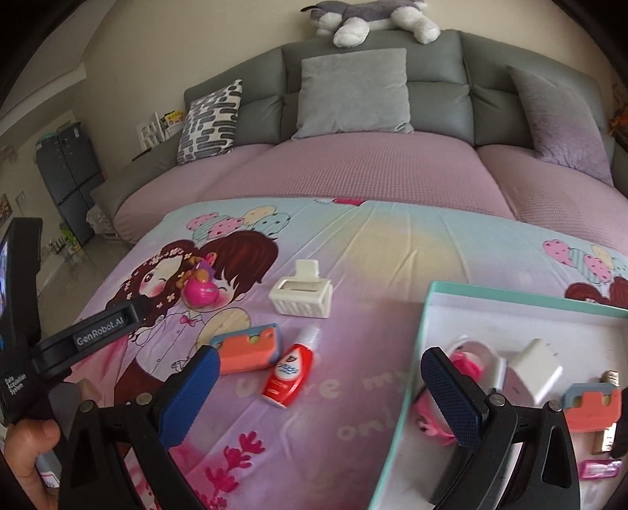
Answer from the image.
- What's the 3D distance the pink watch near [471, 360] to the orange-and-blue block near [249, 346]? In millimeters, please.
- A straight line from the pink watch near [471, 360] to the orange-and-blue block near [249, 346] would be 176 mm long.
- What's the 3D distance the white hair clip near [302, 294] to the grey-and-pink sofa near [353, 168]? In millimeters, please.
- A straight line from the white hair clip near [302, 294] to the grey-and-pink sofa near [353, 168] would be 357 mm long.
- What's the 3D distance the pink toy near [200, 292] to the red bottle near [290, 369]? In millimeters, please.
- A straight line from the pink toy near [200, 292] to the red bottle near [290, 369] would be 139 mm long.
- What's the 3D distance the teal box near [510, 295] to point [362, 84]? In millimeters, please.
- A straight line from the teal box near [510, 295] to point [362, 84] would be 768 mm long.
